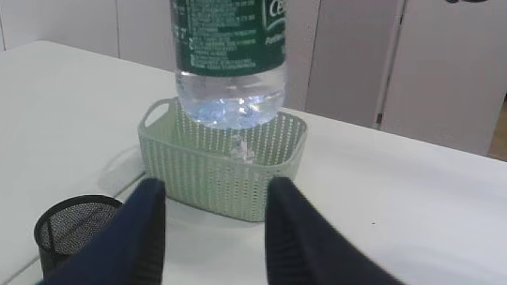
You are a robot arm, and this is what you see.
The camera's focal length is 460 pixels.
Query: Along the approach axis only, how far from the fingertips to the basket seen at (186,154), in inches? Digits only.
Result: 15.1
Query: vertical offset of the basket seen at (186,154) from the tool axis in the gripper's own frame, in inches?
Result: down by 7.8
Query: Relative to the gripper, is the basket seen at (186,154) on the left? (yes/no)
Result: yes
